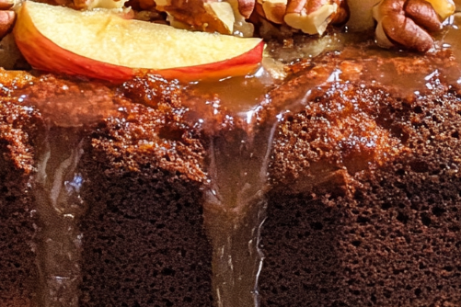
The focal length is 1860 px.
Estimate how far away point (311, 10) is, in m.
0.38
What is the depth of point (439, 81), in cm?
36.9
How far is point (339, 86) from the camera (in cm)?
36.9
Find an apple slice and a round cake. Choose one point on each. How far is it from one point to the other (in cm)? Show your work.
Apple slice: pixel (127, 46), depth ≈ 37.2 cm
Round cake: pixel (170, 0), depth ≈ 38.1 cm
Difference in the image plane ≈ 1.3 cm
Depth difference = 38.1 - 37.2 = 0.9 cm
Straight-line distance = √(difference in the image plane² + depth difference²) = √(1.3² + 0.9²) = 1.6 cm
